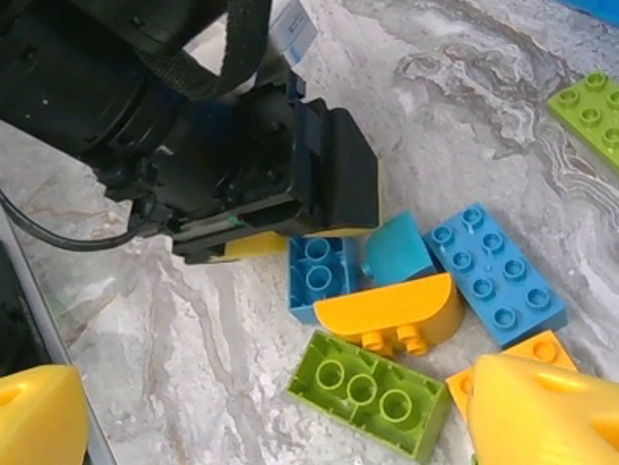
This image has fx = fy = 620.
Prompt: How far sideways must you move the gripper to be aligned with the green brick at (367,391)?
A) right by 4.2 centimetres
B) left by 4.2 centimetres
Response: A

Prompt: Does the blue lego at (517,306) appear on the left or right relative to the tool tip?
A) left
B) right
Response: B

Prompt: how far is the green brick at (367,391) off the gripper line vertically in the hand cam
A) up by 13.6 centimetres
B) down by 13.6 centimetres
Response: B

Prompt: how far till the fingertips are even with the green brick at (367,391)
A) 5.8 centimetres
B) 8.7 centimetres
C) 12.9 centimetres
D) 19.3 centimetres
Response: C

